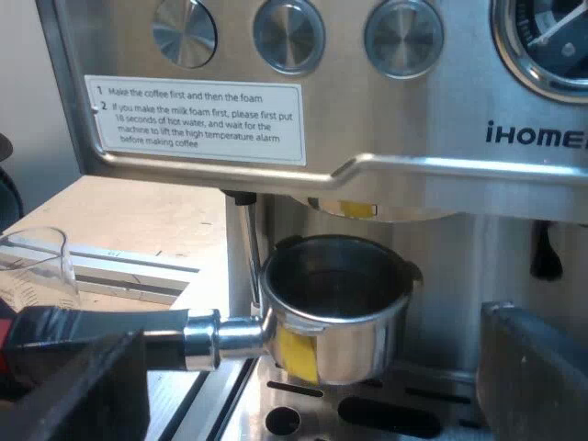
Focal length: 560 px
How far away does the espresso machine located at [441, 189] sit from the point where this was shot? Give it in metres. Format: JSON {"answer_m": 0.16}
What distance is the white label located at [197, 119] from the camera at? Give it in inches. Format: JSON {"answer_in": 7}
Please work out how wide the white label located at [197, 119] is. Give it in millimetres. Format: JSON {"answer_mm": 25}
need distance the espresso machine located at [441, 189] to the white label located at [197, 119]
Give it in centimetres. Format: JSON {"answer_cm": 8}
